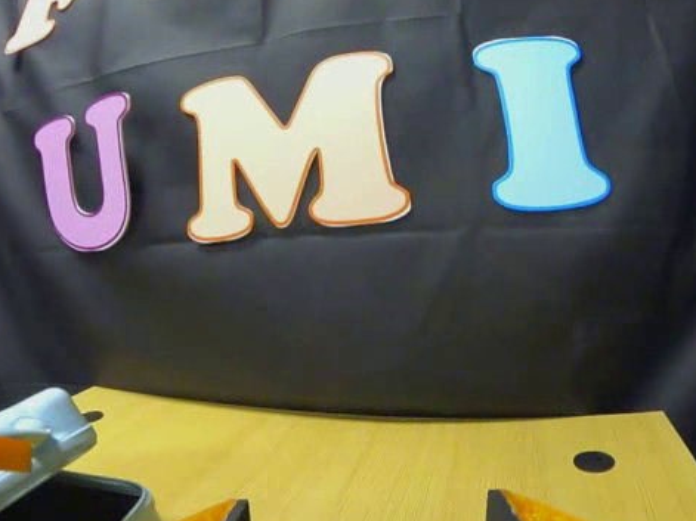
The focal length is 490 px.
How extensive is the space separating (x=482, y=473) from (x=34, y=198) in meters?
0.957

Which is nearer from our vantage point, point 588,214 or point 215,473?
point 215,473

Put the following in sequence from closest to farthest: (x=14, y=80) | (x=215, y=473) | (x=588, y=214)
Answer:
(x=215, y=473), (x=588, y=214), (x=14, y=80)

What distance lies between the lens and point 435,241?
66.9cm

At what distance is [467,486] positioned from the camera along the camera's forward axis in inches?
19.18

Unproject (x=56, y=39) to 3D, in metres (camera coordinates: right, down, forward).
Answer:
(-0.635, -0.568, 0.784)

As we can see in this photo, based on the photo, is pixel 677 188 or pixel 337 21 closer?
pixel 677 188

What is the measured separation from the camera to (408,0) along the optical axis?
25.90 inches

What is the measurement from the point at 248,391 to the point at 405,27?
724 mm

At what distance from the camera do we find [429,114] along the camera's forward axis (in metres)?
0.661

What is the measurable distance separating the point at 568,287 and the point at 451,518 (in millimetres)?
400

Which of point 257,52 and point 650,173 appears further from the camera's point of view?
point 257,52

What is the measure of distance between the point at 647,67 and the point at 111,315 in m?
1.031

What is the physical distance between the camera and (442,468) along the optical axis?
531 mm

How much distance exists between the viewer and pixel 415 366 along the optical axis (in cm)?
69.0

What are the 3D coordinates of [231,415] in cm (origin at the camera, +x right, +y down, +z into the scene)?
(-19.3, 28.4, 71.5)

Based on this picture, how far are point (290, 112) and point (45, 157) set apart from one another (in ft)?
1.652

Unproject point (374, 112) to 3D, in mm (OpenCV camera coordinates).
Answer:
(38, -252, 677)

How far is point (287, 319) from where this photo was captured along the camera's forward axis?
2.378 ft

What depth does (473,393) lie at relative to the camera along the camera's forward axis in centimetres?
67.5

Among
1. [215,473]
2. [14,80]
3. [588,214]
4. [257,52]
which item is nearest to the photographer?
[215,473]

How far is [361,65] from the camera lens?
2.218 feet

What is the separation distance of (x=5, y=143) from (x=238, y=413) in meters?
0.825
